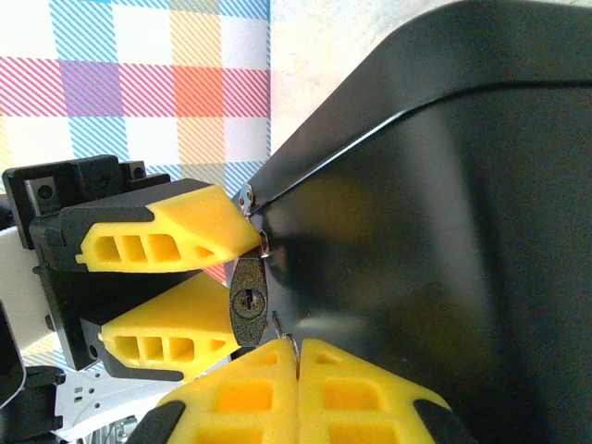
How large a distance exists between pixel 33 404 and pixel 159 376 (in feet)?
1.170

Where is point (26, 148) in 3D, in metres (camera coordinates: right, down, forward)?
(-0.435, -0.123, 0.590)

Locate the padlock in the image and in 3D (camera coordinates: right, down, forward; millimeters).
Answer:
(248, 301), at (-15, 27, 126)

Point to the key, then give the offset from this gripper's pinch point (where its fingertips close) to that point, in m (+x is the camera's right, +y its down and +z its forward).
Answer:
[279, 326], offset (-0.006, 0.007, 0.057)

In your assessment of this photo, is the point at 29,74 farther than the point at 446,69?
Yes

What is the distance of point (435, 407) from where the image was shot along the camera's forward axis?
0.198 feet

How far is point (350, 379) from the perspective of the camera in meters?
0.070

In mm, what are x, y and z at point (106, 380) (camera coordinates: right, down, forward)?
(-213, 181, 415)

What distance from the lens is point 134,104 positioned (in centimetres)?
63.2

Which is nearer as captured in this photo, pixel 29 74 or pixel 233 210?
pixel 233 210

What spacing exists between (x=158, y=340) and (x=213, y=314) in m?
0.024

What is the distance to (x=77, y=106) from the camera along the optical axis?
0.601m

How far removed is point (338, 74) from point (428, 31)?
1.280 ft

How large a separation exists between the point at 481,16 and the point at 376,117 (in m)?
0.024

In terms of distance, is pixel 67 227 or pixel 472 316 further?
pixel 67 227

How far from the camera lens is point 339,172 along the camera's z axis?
0.304 feet

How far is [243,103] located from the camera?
701mm

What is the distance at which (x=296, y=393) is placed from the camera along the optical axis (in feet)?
0.213

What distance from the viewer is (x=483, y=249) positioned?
6.1 centimetres
